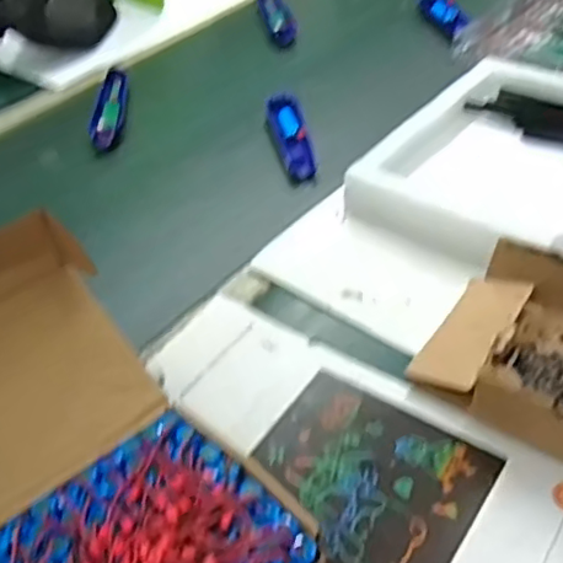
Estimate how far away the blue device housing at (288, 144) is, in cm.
79.7
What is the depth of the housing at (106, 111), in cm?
86.1
